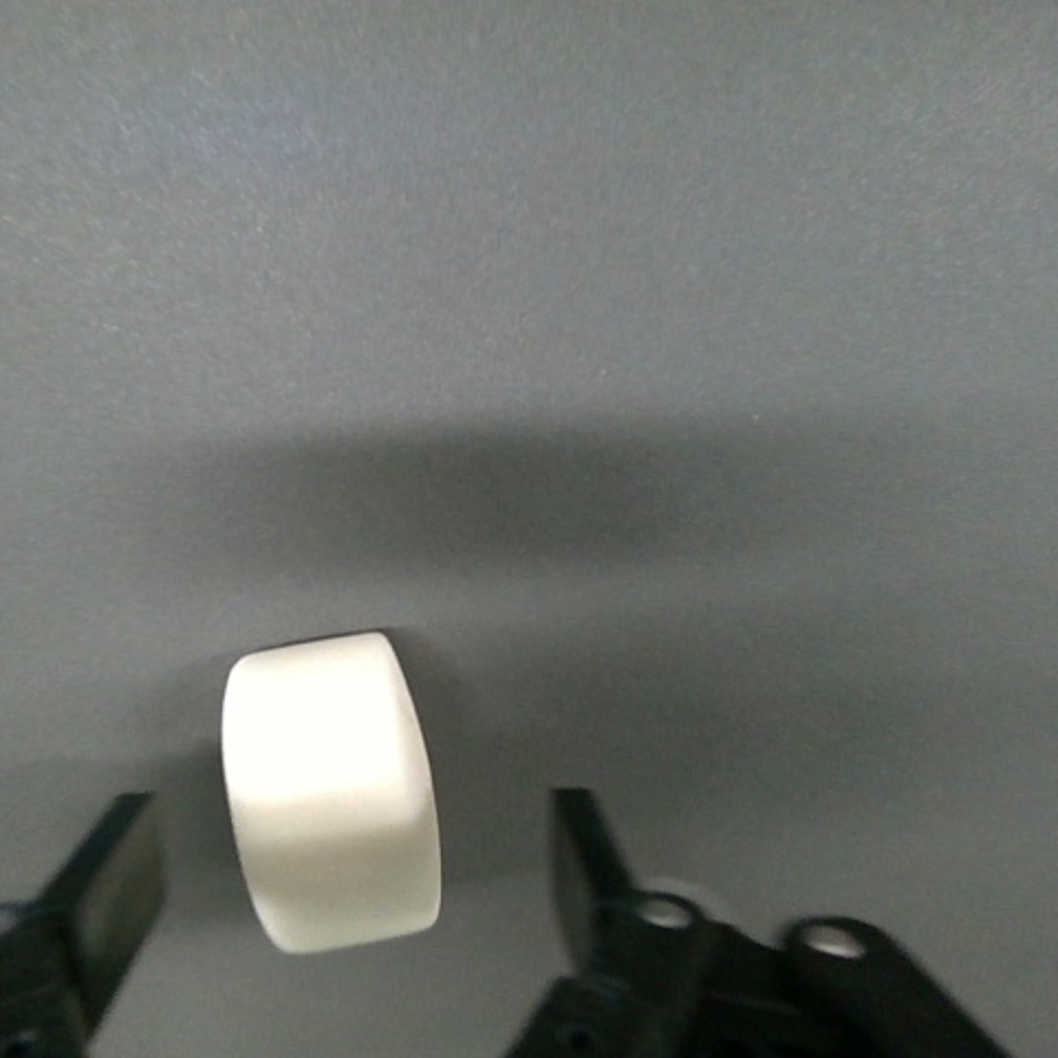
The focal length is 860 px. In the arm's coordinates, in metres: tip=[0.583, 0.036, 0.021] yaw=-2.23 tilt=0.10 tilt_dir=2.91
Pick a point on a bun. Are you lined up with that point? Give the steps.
Bun: pixel (333, 790)
Spot straight below the gripper: (358, 861)
Offset right in the picture ≈ -0.003 m
Offset up in the picture ≈ 0.023 m
Picture right, in the arm's axes = (cos(yaw), sin(yaw)) = (cos(-2.23), sin(-2.23)) = (-0.612, -0.790)
Picture up, in the arm's axes = (-sin(yaw), cos(yaw)) = (0.790, -0.612)
Move = offset right × picture right + offset up × picture up = -0.003 × (-0.612, -0.790) + 0.023 × (0.790, -0.612) = (0.020, -0.012) m
Target = tip + move = (0.583, 0.036) + (0.020, -0.012) = (0.603, 0.024) m
Length of the move = √(0.020² + (-0.012)²) = 0.023 m
Lined up (within 0.02 m)? 0.023 ≥ 0.02, so no
